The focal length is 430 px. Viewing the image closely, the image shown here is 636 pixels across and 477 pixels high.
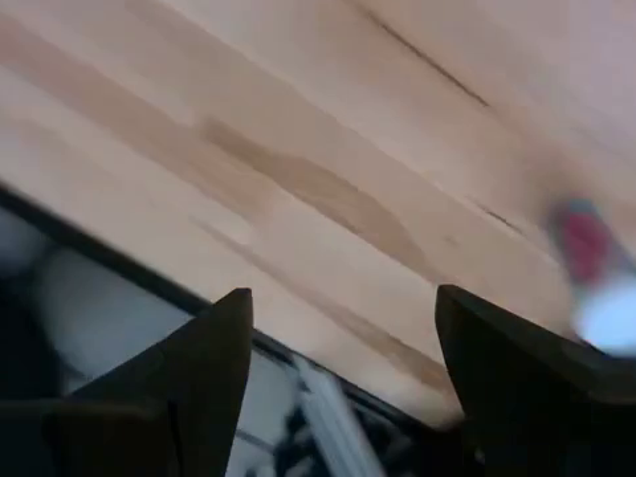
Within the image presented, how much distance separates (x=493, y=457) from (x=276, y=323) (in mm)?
194

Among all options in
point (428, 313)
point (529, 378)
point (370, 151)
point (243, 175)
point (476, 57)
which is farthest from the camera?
point (428, 313)

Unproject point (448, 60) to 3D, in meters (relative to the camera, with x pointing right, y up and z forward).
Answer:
(0.048, 0.066, 0.159)

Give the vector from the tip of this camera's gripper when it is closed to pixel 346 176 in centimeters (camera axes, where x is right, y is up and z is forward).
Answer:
(0.4, 4.6, 8.8)

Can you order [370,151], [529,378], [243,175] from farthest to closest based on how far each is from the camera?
[243,175] → [370,151] → [529,378]

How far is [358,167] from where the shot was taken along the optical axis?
19.3 cm

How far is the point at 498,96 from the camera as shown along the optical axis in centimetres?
16.2

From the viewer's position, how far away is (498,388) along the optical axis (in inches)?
3.14

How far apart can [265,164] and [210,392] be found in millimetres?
145

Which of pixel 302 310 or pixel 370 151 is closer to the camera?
pixel 370 151

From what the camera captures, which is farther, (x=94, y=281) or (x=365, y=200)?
(x=94, y=281)

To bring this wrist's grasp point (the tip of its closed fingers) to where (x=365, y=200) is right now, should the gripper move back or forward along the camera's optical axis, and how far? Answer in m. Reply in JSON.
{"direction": "forward", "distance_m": 0.093}

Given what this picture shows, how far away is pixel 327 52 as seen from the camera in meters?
0.17

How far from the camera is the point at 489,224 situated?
7.62 inches

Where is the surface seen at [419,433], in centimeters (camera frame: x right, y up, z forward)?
(6.5, -12.6, 27.9)

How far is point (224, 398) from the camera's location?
81 millimetres

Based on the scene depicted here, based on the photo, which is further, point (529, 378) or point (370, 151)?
point (370, 151)

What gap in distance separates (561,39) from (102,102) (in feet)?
0.64

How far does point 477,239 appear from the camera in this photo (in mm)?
199

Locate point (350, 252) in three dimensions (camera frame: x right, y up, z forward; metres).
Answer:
(0.016, -0.007, 0.221)

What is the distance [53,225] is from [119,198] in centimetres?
6.0

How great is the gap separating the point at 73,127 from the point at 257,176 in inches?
3.97

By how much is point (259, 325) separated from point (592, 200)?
190mm

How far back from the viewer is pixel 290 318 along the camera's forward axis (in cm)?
26.1

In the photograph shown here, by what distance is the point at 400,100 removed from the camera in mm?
172

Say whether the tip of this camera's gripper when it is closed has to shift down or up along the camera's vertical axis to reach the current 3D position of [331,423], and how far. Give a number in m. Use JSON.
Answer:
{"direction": "down", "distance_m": 0.093}

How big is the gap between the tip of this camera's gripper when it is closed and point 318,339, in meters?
0.16
